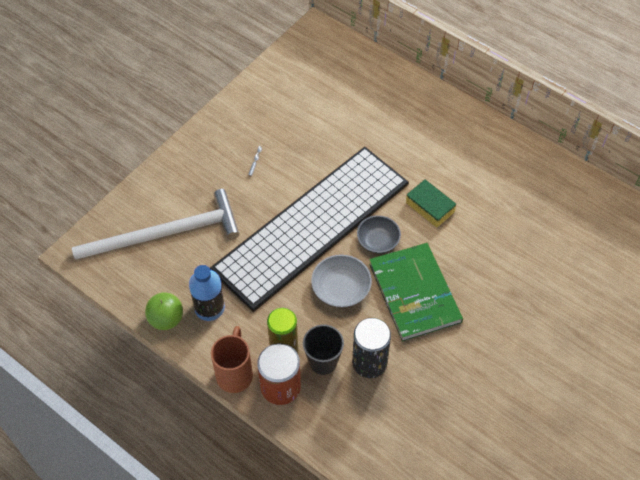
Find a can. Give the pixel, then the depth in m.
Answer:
(371, 347), 1.707 m

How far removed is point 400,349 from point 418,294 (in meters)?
0.116

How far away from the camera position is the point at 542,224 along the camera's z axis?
78.25 inches

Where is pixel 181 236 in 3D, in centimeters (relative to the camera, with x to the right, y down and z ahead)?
(-28.0, -0.7, 197.5)

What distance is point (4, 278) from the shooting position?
2811 mm

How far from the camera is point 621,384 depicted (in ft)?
5.905

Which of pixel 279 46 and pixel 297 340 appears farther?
pixel 279 46

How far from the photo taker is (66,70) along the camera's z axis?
127.27 inches

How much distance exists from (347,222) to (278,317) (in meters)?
0.327

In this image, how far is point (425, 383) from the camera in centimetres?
180.2

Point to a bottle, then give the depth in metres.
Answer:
[206,293], 1.791 metres

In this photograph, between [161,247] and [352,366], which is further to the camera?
[161,247]

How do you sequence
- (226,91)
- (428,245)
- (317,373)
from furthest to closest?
(226,91)
(428,245)
(317,373)

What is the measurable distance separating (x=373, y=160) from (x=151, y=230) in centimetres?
48.3

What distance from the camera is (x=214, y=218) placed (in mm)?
1973

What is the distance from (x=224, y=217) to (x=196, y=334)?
255 millimetres

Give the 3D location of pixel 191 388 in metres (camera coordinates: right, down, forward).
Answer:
(-0.345, 0.399, 2.627)

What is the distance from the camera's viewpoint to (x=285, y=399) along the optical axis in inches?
69.20

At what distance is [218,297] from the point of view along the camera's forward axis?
1821 mm
